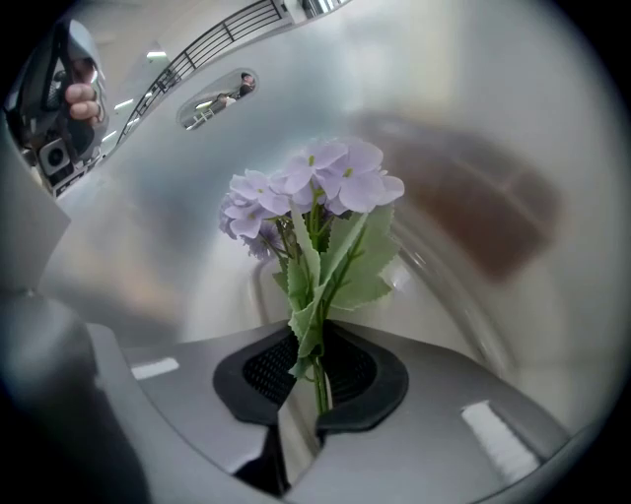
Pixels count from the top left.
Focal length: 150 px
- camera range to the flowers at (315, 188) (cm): 9.0
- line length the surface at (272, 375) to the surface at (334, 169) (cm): 12.8
